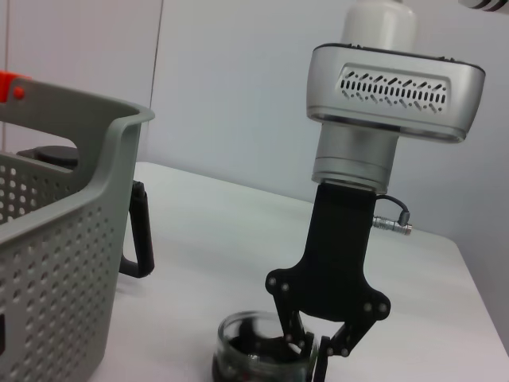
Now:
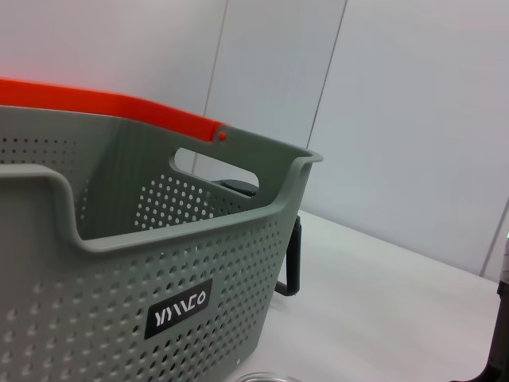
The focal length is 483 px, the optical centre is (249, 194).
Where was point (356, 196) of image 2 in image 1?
[212, 142]
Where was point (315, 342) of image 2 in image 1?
[178, 325]
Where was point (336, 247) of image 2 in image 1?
[195, 202]
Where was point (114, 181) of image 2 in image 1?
out of view
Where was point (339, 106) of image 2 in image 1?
[181, 42]
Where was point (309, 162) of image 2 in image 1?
[135, 123]
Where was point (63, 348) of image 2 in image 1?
out of view
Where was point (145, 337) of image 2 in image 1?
out of view
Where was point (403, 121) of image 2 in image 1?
[250, 56]
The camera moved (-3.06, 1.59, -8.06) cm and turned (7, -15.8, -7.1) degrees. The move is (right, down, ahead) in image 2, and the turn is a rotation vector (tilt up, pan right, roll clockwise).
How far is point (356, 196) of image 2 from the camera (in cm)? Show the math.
In image 1: (212, 142)
Lens distortion: small
Without the rotation = (212, 142) rotated by (-7, 15.8, 7.1) degrees = (349, 205)
Shift in y = 205 - 196 = 9 px, too small to triangulate
Estimated depth ≈ 97.0 cm
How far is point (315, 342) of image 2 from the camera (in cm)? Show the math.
In image 1: (178, 325)
Lens distortion: small
Without the rotation = (178, 325) rotated by (-7, 15.8, 7.1) degrees = (292, 388)
Shift in y = 388 - 342 = 46 px
Pixels from centre = 388 - 194 = 194 px
Depth = (focal length · move down - pixels from centre · move ahead) / shift = (483 · 1.59 - 194 · (-8.06)) / 46 = (767.97 - (-1563.64)) / 46 = 2331.61 / 46 = 50.7 cm
